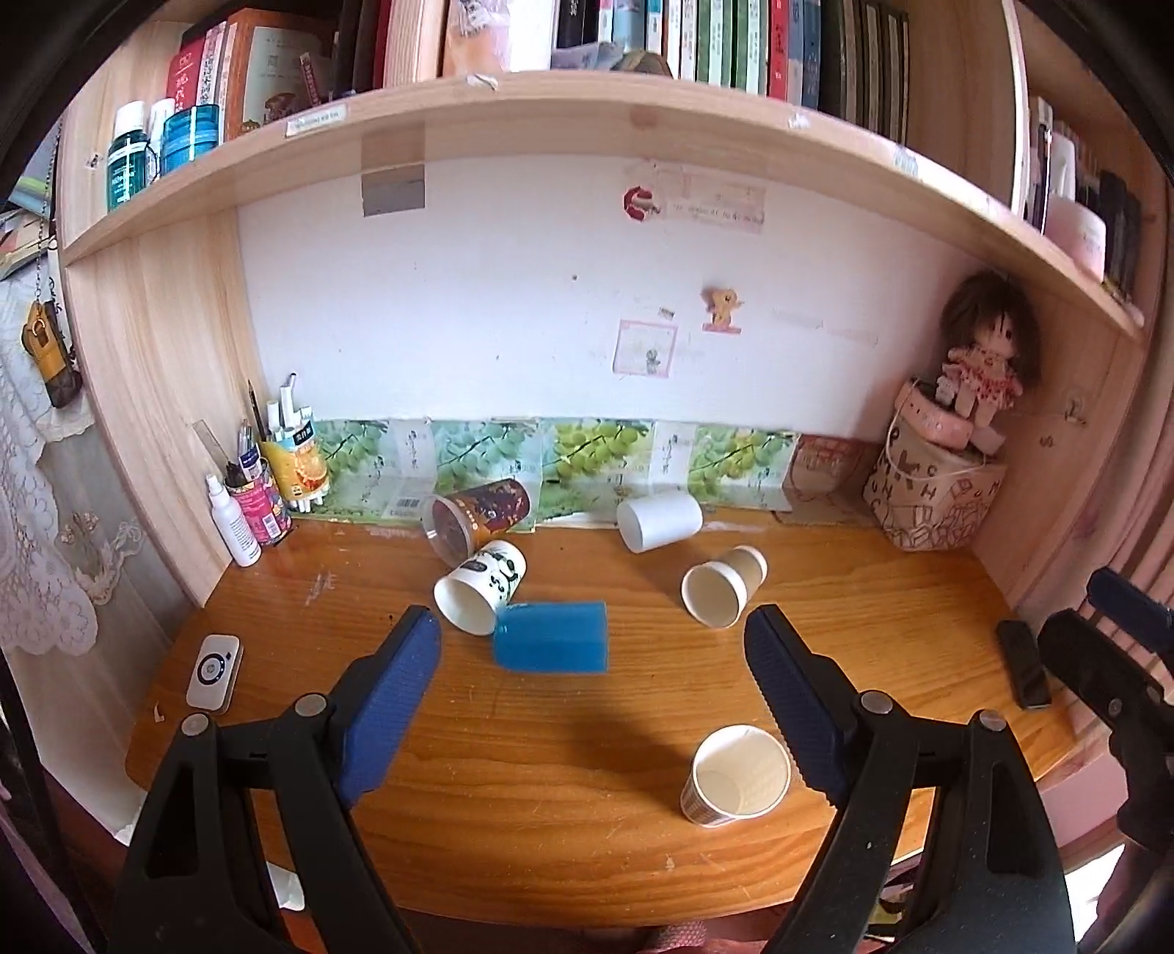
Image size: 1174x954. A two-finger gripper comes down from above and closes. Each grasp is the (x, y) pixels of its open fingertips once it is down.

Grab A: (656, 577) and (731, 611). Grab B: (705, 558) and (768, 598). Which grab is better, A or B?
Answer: B

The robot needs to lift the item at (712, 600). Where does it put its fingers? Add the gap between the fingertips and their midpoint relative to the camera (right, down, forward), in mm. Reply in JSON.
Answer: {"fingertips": [[701, 559], [765, 605]], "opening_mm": 87, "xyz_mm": [152, 96, 454]}

